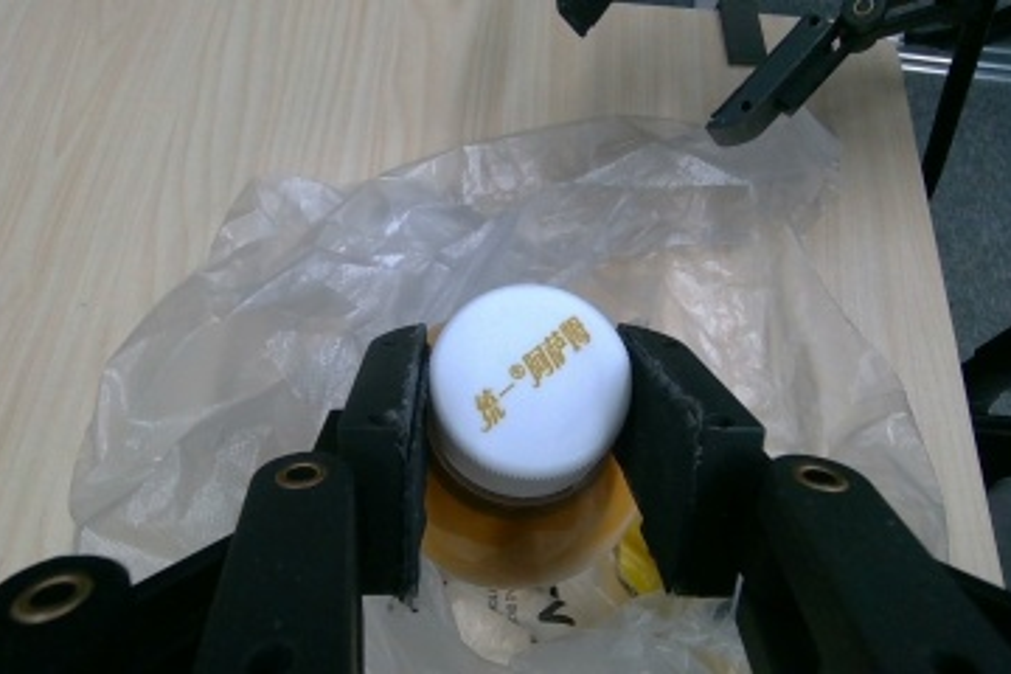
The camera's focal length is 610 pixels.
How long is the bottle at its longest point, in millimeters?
52
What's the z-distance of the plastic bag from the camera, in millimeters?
259
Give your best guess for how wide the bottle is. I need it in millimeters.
27
